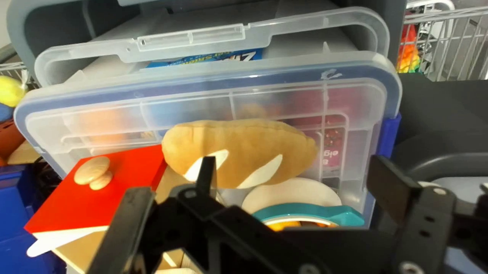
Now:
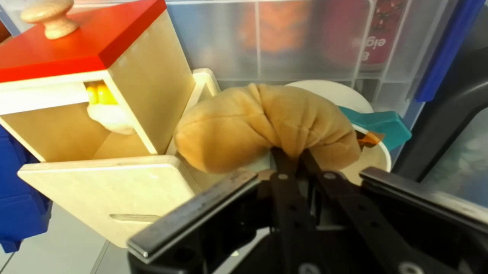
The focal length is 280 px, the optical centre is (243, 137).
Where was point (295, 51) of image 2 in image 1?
hidden
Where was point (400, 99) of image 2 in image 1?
[358, 189]
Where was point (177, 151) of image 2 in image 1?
[191, 260]
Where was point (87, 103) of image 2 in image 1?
hidden
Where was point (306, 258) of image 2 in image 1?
on the gripper
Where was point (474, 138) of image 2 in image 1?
hidden
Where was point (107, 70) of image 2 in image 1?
hidden
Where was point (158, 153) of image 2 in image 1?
[176, 266]
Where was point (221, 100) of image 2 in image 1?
hidden
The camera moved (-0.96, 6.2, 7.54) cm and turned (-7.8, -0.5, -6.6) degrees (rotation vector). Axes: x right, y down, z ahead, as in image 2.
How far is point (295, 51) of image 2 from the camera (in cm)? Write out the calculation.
Same point in image 1: hidden, so can't triangulate
Depth ~ 23.3 cm
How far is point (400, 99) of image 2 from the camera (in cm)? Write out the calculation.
Same point in image 1: (358, 189)
Lens distortion: small
With the camera's turn undone = (358, 189) rotated by (7.8, 0.5, 6.6) degrees = (354, 163)
Shift in y = 163 - 99 = 64 px
Pixels from centre = 163 - 137 = 26 px
Depth = (focal length * move down - pixels from centre * move ahead) / shift = (280 * 6.2 - 26 * 7.54) / 64 = (1736 - 196.04) / 64 = 1539.96 / 64 = 24.1 cm
